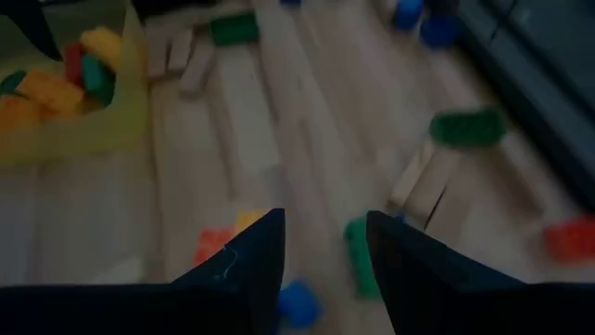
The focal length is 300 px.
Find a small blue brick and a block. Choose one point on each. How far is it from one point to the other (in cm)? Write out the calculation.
Small blue brick: at (300, 308), depth ≈ 23.2 cm
Block: at (99, 40), depth ≈ 36.2 cm
Gap across the image ≈ 35.9 cm
Depth gap = 36.2 − 23.2 = 13.0 cm
Total distance = √(gap across the image² + depth gap²) = √(35.9² + 13.0²) = 38.2 cm
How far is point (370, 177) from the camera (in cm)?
31.0
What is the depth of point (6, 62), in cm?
41.9
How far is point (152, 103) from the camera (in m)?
0.378
